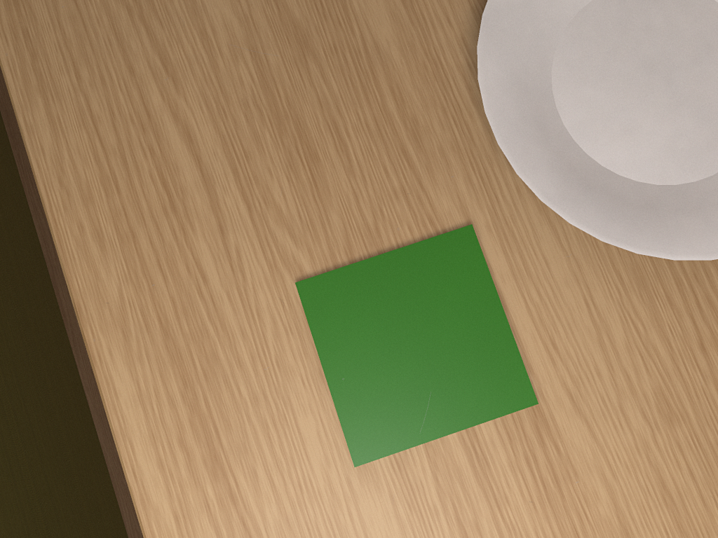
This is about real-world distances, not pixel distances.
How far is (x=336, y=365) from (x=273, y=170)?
0.105 m

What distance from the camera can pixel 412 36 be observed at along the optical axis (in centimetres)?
34.7

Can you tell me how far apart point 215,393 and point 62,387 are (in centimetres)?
67.6

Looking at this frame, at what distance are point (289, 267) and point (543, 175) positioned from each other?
0.133 m

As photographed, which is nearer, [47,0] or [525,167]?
[525,167]

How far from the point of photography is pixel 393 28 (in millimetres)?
348

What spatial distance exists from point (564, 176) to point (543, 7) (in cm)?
9.3

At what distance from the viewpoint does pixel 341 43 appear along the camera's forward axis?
347 millimetres

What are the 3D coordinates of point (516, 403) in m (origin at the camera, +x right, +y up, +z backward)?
(0.076, -0.065, -0.315)

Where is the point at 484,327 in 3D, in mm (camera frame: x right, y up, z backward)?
(62, -29, -320)

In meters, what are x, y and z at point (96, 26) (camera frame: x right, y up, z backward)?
(-0.141, 0.131, -0.349)

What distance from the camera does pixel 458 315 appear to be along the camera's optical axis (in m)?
0.321

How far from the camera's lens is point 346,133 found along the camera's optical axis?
0.339 meters

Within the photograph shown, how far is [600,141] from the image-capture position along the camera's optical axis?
0.333 m

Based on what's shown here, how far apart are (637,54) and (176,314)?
0.900ft

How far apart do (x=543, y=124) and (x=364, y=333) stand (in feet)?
0.459

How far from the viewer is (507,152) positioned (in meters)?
0.312

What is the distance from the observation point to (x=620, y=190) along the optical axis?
0.325 m

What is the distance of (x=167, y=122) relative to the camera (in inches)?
13.39

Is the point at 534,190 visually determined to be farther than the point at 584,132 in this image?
No

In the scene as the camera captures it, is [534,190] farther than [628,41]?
No
